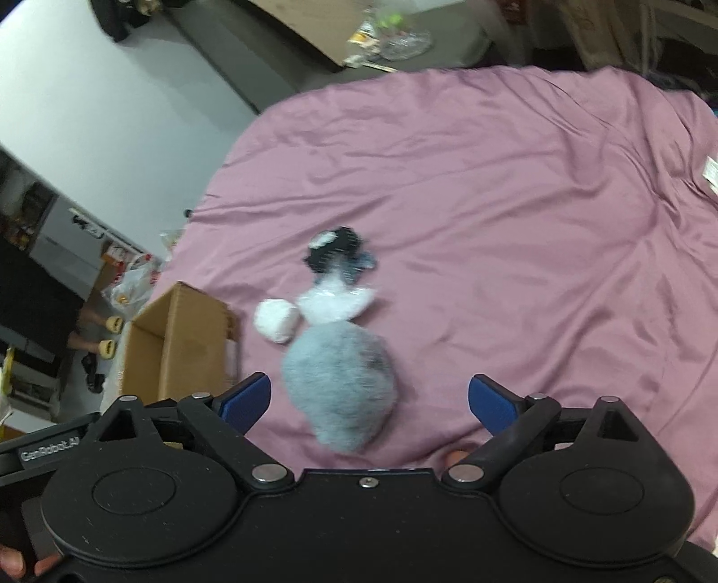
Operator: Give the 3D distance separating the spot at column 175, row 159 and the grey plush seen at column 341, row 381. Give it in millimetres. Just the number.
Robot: 1562
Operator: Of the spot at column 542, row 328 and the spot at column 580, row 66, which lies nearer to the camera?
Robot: spot at column 542, row 328
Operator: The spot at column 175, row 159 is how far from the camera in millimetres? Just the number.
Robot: 1293
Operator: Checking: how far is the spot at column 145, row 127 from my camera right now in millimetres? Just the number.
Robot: 1115
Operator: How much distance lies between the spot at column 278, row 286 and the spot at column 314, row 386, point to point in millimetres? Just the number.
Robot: 191
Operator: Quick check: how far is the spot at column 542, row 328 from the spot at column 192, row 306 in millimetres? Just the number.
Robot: 350
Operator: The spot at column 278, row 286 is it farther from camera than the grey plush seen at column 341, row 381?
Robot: yes
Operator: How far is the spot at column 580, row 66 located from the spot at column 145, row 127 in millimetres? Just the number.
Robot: 1631
